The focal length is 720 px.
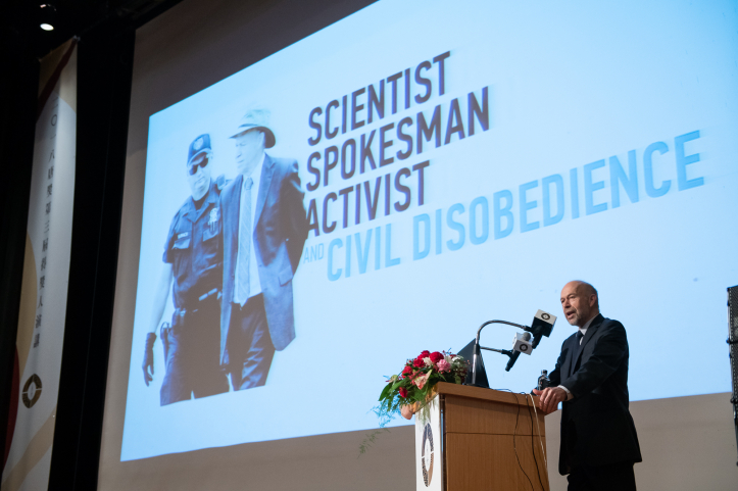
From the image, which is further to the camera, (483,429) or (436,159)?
(436,159)

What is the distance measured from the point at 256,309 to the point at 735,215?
2.85m

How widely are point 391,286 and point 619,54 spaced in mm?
1641

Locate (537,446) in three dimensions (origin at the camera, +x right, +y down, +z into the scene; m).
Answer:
(0.60, 0.71, 2.56)

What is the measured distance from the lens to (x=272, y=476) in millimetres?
4328

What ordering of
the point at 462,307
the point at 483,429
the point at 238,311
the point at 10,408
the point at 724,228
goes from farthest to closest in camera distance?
the point at 10,408, the point at 238,311, the point at 462,307, the point at 724,228, the point at 483,429

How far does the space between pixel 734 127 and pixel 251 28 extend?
12.2 feet

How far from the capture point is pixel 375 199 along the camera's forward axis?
420 cm

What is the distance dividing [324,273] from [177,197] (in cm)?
173

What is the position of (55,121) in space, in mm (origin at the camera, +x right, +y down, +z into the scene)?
(-2671, -1053, 6164)

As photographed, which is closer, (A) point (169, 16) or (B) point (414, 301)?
(B) point (414, 301)

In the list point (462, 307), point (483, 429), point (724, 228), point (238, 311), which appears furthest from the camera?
point (238, 311)

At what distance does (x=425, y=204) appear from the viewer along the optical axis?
12.9 feet

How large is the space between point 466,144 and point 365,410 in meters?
1.53

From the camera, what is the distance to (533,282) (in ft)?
11.2

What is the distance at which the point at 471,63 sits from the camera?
3973 millimetres

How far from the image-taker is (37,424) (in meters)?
5.45

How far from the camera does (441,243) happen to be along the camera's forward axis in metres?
3.81

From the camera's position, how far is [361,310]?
13.4ft

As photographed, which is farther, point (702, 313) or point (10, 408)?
point (10, 408)

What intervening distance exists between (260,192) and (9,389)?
272 centimetres

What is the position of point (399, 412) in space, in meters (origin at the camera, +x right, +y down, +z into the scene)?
(0.11, 0.62, 2.68)

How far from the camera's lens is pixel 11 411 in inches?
223
